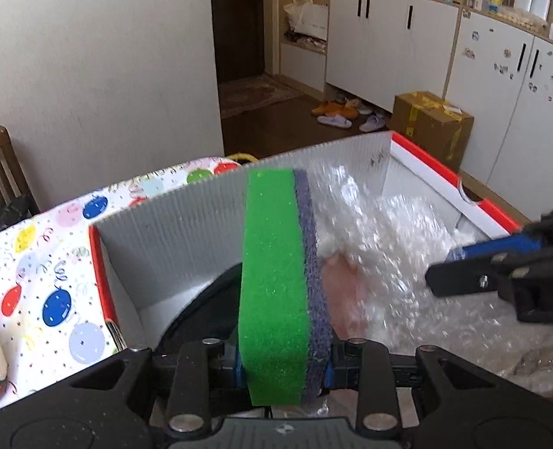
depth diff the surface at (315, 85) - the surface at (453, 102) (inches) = 39
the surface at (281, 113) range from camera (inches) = 91
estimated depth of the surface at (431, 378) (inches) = 3
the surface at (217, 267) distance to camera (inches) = 11
